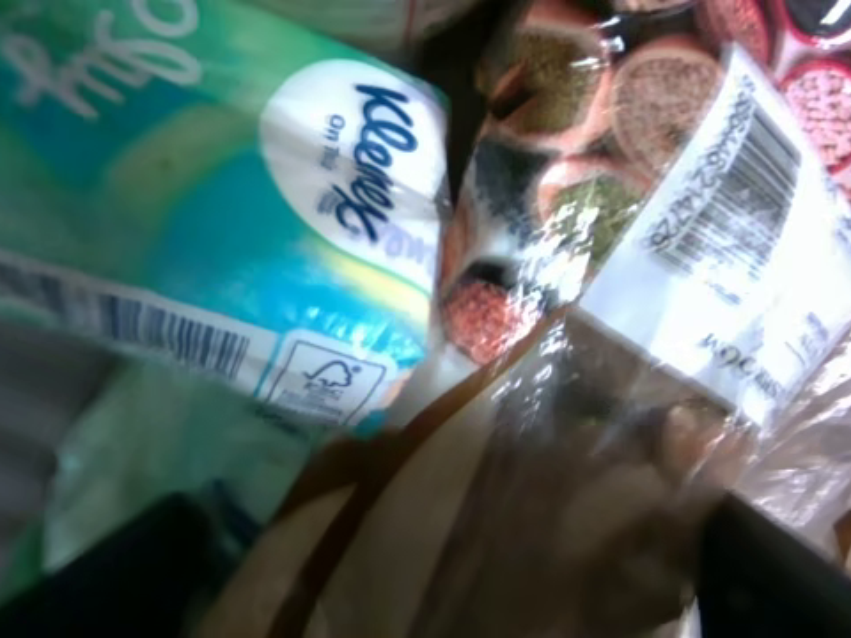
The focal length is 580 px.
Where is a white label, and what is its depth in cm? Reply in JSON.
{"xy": [359, 206], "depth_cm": 6.7}
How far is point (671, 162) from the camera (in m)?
0.07
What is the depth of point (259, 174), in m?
0.07
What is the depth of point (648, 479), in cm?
7.2
